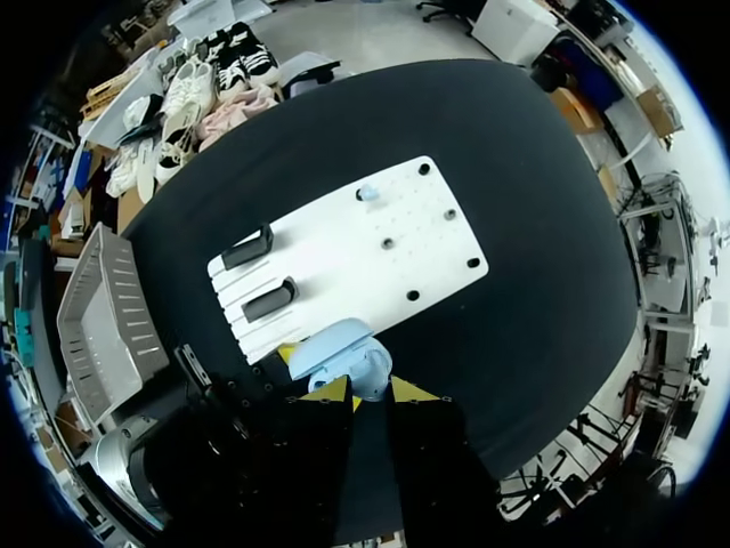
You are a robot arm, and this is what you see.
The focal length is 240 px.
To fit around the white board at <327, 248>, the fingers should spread 15.7 centimeters.
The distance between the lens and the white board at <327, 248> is 24.8 centimeters.
